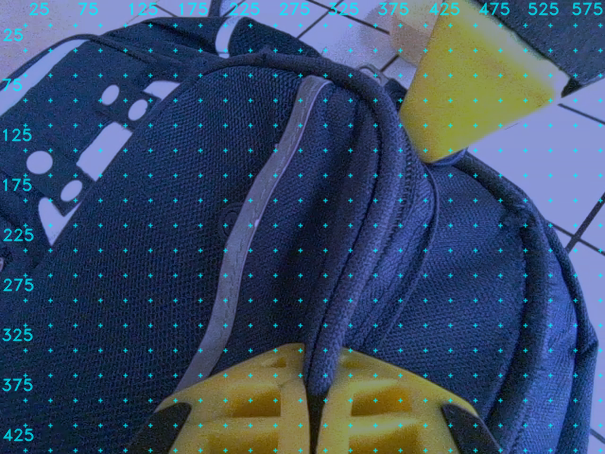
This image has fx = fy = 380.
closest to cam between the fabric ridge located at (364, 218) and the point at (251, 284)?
The fabric ridge located at (364, 218)

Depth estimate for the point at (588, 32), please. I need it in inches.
~2.9in

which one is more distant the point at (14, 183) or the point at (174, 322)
The point at (14, 183)

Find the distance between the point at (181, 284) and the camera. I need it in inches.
~5.0in

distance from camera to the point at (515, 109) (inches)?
~3.3in

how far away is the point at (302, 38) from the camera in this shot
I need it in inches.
~14.9in

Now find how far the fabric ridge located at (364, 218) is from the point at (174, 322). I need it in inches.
~3.1in

